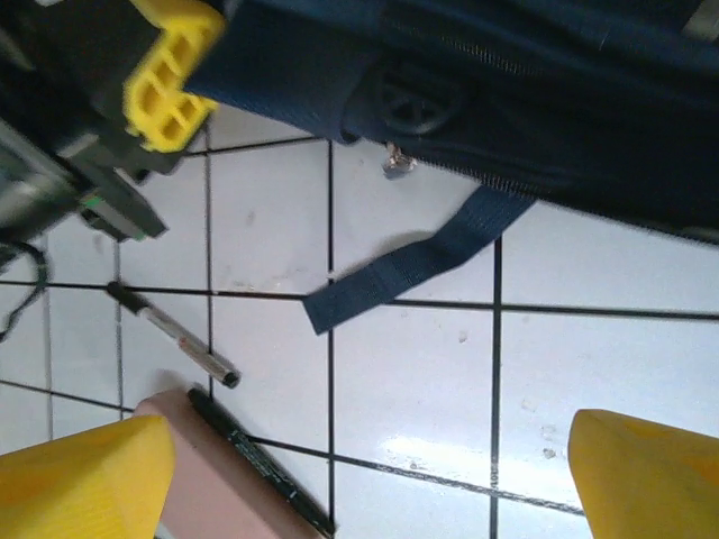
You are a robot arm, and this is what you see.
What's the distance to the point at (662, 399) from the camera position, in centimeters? Approx. 20.2 centimeters
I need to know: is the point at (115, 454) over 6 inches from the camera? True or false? False
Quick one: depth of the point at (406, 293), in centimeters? Approx. 25.3 centimeters
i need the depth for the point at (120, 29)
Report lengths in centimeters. Approx. 16.0 centimeters
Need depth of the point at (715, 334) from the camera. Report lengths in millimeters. Approx. 192 millimeters
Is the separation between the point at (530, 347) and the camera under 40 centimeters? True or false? True
